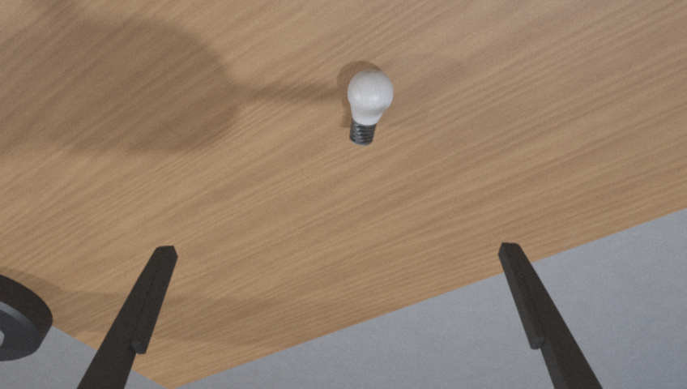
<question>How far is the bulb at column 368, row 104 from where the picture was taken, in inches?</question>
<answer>7.6 in</answer>
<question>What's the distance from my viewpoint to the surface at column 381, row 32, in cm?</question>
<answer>19.2 cm</answer>
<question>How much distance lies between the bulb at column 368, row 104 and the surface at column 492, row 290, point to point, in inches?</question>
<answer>63.2 in</answer>
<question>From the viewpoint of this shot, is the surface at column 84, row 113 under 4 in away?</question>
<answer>No</answer>
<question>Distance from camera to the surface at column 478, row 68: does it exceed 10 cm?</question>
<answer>Yes</answer>
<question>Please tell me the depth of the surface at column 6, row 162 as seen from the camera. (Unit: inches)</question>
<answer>9.4 in</answer>
